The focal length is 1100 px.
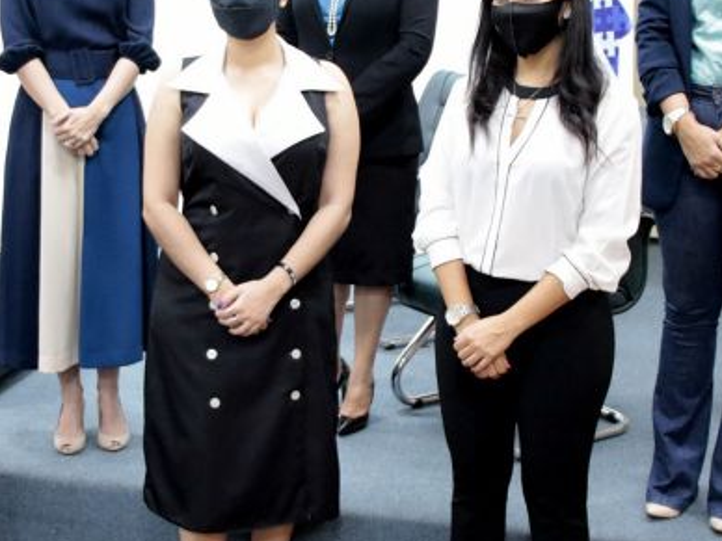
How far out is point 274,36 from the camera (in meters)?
2.18

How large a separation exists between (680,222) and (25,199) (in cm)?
154

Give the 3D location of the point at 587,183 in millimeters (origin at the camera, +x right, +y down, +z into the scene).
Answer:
(400, -156, 1969)

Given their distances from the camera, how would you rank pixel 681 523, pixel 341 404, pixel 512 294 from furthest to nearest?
pixel 341 404 → pixel 681 523 → pixel 512 294

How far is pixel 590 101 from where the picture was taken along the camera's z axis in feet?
6.33

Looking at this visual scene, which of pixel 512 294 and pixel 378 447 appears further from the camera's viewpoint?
pixel 378 447

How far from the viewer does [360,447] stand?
2.90 meters

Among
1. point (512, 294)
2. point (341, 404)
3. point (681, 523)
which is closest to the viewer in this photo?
point (512, 294)

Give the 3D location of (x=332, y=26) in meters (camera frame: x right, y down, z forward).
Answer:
(-0.07, -0.60, 2.69)

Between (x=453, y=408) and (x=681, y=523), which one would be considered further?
(x=681, y=523)

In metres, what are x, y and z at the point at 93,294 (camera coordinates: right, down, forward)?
(-0.66, 0.06, 2.73)

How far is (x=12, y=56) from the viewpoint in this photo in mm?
2586

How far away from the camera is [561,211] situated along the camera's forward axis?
197 cm

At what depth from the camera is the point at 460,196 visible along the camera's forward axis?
6.71 ft

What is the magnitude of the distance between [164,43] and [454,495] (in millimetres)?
2834

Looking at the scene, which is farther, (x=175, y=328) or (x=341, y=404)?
(x=341, y=404)

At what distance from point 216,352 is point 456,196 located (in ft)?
1.82

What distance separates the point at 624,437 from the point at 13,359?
1.63 m

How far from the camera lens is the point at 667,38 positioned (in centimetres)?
236

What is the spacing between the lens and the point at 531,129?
1962 millimetres

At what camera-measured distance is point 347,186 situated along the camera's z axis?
2.19 m

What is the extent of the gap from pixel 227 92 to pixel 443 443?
1.24 metres

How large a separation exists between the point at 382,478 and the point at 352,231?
2.03 feet
